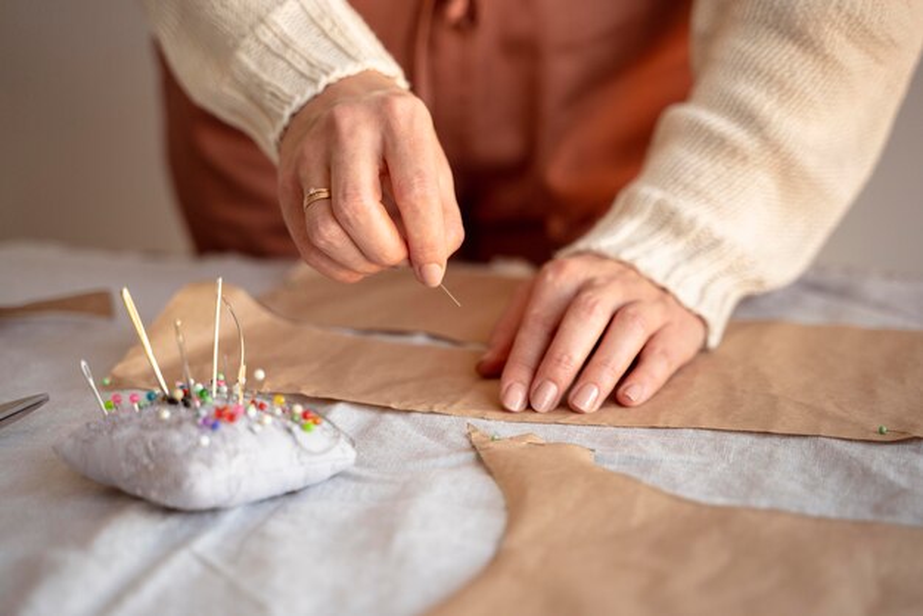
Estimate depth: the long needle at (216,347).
approximately 642 mm
